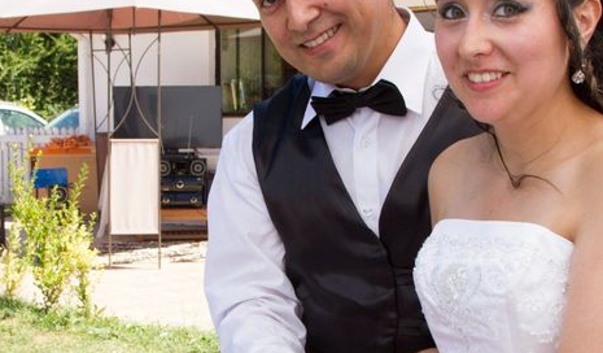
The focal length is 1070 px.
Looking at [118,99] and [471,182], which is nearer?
[471,182]

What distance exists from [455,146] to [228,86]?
1289 cm

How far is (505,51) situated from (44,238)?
6.97 metres

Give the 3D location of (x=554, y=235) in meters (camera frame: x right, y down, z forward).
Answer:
(0.39, 0.09, 1.68)

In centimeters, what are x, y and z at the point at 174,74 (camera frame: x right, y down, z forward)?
(-180, -144, 1523)

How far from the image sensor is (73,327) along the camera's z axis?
308 inches

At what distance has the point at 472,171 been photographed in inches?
76.1

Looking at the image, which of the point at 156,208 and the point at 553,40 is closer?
the point at 553,40

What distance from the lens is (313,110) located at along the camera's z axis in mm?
2482

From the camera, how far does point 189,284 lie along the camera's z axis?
1001cm

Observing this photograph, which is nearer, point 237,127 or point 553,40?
point 553,40

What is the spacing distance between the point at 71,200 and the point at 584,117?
7014mm

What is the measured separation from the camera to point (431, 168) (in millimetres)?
2153

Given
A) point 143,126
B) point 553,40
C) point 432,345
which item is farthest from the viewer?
point 143,126

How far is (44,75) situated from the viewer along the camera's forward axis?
27381mm

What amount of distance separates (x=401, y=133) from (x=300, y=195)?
265mm

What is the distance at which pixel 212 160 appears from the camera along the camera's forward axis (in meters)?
14.4

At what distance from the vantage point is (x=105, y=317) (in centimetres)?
822

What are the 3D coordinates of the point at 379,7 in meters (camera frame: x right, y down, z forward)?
(0.17, -0.38, 2.43)

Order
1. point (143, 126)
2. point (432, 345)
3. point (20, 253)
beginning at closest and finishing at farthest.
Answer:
point (432, 345) < point (20, 253) < point (143, 126)

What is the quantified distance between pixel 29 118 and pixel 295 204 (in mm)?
18403

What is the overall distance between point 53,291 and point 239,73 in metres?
7.04

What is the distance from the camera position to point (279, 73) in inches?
564
